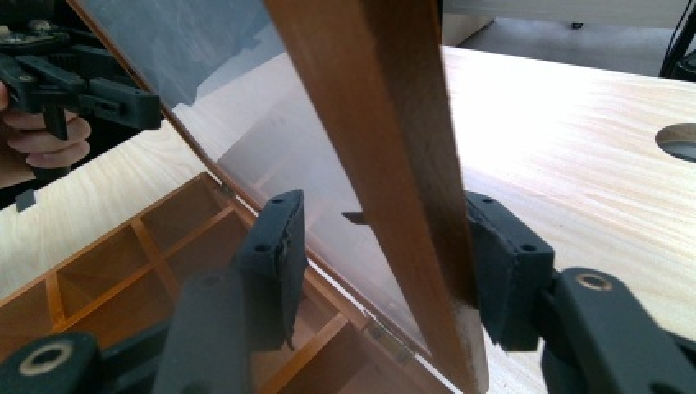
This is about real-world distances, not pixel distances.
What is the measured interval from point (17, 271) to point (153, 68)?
310 millimetres

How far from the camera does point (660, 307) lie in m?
0.19

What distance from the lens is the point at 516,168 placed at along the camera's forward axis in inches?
11.44

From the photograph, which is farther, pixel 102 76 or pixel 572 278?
pixel 102 76

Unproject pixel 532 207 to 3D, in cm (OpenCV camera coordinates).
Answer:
(13.5, 0.8, 25.9)

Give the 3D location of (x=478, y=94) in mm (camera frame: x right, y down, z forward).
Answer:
(141, -110, 383)

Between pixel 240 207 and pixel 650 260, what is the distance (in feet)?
0.86

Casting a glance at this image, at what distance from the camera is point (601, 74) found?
356mm

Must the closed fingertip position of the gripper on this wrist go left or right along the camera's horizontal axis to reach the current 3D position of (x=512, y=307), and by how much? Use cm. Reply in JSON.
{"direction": "right", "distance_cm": 2.5}

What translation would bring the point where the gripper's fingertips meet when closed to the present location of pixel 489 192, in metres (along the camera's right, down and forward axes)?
(0.102, -0.009, 0.166)

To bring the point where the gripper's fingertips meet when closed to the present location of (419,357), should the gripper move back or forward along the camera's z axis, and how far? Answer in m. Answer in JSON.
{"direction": "forward", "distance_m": 0.040}

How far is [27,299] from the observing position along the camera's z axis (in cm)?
25.0

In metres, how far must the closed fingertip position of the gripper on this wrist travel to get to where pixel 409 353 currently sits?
0.08

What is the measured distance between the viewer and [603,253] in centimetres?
22.1

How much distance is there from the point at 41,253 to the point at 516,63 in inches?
21.84

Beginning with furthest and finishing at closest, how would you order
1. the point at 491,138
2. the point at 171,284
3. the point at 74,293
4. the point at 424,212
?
the point at 491,138 → the point at 74,293 → the point at 171,284 → the point at 424,212

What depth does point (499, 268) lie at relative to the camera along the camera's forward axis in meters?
0.07

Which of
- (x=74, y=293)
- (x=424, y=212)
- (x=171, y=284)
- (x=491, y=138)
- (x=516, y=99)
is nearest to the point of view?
(x=424, y=212)

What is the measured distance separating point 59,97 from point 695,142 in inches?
17.06

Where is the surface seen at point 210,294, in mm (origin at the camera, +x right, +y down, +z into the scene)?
(-24, 17, 63)

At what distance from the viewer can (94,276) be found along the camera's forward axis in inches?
10.61

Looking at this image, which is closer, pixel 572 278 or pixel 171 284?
pixel 572 278

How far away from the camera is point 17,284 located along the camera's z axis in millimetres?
337

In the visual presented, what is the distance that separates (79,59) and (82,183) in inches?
10.23

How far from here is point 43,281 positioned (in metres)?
0.25

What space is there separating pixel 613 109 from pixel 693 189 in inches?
4.16

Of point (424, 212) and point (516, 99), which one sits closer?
point (424, 212)
